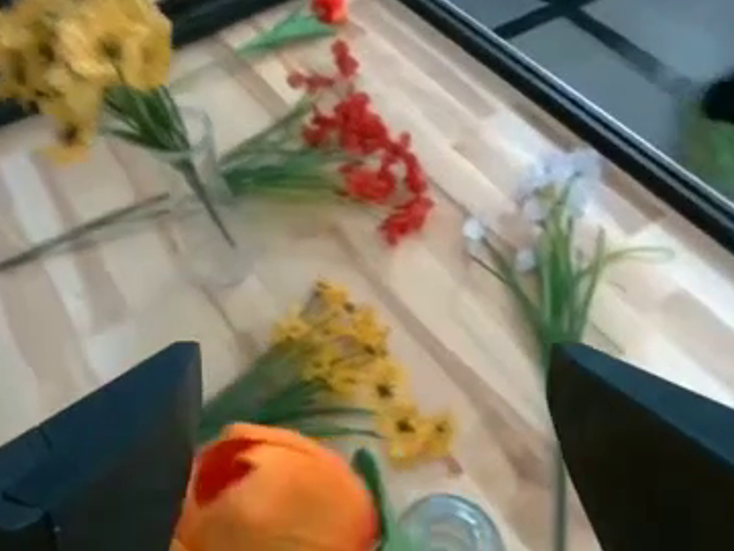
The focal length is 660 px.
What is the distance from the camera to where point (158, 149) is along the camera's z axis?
40.6 centimetres

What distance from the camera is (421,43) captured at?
685 millimetres

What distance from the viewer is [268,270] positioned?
52.9 centimetres

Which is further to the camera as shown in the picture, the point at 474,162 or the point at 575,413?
the point at 474,162

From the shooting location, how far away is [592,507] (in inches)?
3.81

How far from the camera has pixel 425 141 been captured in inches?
23.76

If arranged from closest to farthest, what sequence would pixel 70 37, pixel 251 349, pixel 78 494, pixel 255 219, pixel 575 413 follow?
pixel 78 494
pixel 575 413
pixel 70 37
pixel 251 349
pixel 255 219

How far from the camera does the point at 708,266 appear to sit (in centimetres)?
51.6

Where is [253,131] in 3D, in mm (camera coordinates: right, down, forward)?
(-107, -136, 619)

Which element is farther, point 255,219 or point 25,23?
point 255,219

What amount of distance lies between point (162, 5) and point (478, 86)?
14.34 inches

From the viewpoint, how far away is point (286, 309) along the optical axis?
508mm

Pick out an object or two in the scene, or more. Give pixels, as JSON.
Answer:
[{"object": "orange flower", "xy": [274, 519]}]

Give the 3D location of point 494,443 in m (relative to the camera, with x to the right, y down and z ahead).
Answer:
(0.083, 0.110, 0.442)

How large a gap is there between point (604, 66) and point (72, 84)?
1899mm

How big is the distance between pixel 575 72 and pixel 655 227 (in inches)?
59.92

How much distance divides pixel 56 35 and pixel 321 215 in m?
0.295

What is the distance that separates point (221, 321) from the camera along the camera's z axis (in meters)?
0.503
